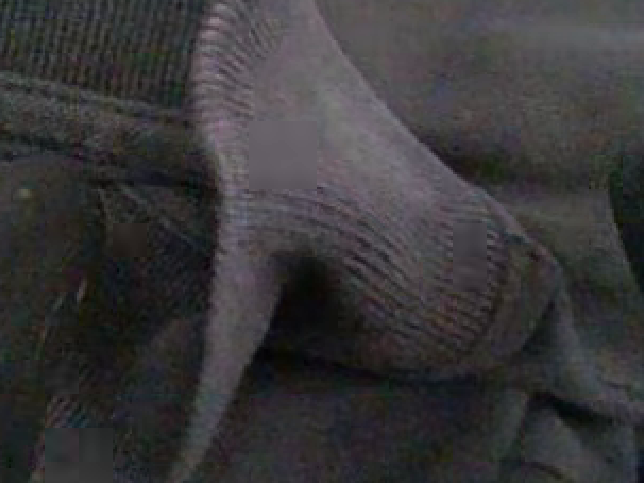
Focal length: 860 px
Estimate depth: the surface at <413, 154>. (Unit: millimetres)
I'd estimate 111 mm.
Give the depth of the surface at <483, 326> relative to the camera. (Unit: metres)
Maybe 0.110 m.
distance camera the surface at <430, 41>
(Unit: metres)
Its depth is about 0.131 m.
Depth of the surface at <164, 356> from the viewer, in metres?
0.107 m, roughly.
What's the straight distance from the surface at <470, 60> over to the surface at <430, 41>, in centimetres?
That's roughly 0.7 cm.
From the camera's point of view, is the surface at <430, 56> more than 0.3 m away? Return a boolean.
False
